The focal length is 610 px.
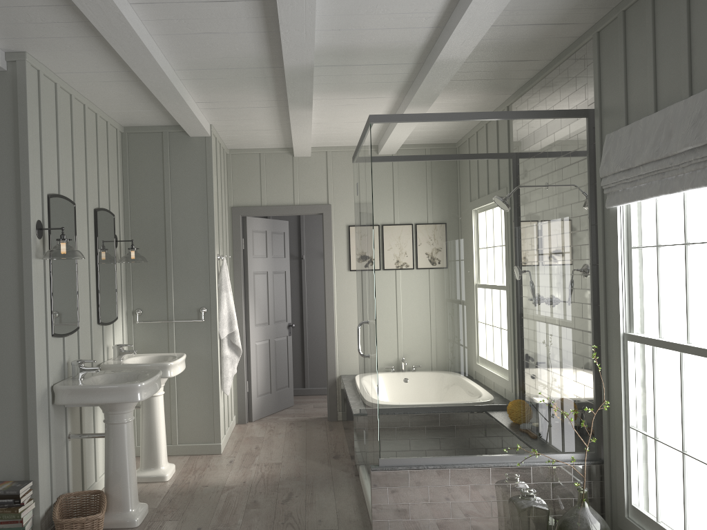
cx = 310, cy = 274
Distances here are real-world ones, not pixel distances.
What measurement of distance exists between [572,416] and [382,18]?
7.63 feet

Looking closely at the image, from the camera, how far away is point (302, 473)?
15.1ft

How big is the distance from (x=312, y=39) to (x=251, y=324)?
366 centimetres

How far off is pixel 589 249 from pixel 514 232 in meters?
0.42

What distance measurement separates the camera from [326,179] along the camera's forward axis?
618cm

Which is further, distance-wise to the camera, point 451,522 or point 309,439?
point 309,439

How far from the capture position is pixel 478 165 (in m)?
3.31

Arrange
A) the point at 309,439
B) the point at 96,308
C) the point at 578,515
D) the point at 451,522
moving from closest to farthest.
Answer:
the point at 578,515, the point at 451,522, the point at 96,308, the point at 309,439

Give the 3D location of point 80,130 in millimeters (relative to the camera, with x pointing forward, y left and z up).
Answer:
(4189, 1580, 992)

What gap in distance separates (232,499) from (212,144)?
2.85m

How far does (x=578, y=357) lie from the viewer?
3314mm

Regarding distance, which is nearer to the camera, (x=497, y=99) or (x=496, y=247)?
(x=496, y=247)

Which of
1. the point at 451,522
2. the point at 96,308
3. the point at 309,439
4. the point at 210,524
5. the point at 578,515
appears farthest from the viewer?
the point at 309,439

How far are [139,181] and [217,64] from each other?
5.87 feet

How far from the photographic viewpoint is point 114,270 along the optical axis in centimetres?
478

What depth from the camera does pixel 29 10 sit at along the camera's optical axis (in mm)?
2844

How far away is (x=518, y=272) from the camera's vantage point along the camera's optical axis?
3.31 meters

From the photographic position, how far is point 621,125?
9.76 ft

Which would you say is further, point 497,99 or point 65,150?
point 497,99

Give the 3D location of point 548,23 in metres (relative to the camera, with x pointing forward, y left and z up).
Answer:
(3.19, -1.24, 1.31)

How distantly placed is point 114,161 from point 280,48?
6.88 ft

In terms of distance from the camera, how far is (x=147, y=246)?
16.9 feet

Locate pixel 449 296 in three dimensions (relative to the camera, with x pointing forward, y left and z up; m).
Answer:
(3.31, -0.75, -0.12)
